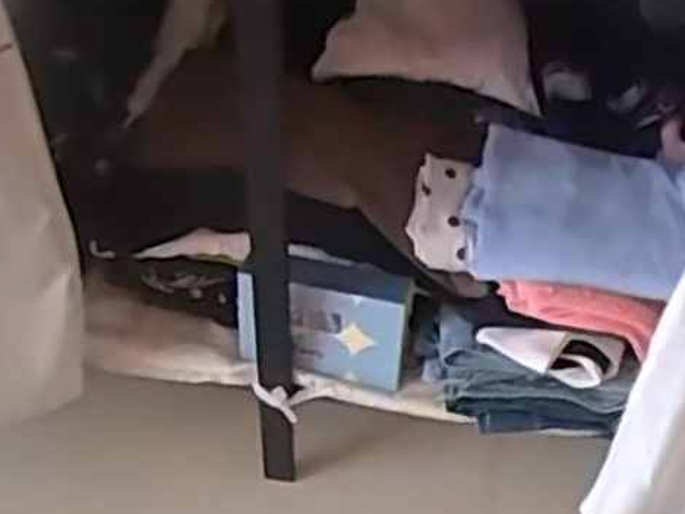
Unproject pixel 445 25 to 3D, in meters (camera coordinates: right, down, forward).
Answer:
(0.102, -0.226, 1.070)

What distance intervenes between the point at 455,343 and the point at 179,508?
1.099 ft

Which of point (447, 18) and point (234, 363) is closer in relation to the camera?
point (234, 363)

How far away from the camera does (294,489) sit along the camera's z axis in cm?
105.7

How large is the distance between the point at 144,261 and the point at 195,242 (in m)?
0.067

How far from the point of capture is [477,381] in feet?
2.959

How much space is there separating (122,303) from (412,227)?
0.941ft

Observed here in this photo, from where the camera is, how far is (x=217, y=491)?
41.38 inches

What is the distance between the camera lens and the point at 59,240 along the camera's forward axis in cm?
86.2

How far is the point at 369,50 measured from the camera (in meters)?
1.056

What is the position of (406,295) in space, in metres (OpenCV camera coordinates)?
(0.054, 0.032, 0.911)

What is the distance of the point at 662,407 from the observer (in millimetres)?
795

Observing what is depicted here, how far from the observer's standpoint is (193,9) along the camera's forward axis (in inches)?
45.30

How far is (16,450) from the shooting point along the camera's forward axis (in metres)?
1.050

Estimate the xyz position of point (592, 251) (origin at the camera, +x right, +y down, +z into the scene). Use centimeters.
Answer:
(19.8, -0.5, 84.6)

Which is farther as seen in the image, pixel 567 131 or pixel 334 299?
pixel 567 131

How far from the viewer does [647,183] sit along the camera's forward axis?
905mm

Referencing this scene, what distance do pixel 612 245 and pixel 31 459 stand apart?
1.914 feet

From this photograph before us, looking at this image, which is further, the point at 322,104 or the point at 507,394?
the point at 322,104

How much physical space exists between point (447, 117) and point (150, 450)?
43.1 centimetres

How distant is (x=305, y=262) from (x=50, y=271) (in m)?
0.206
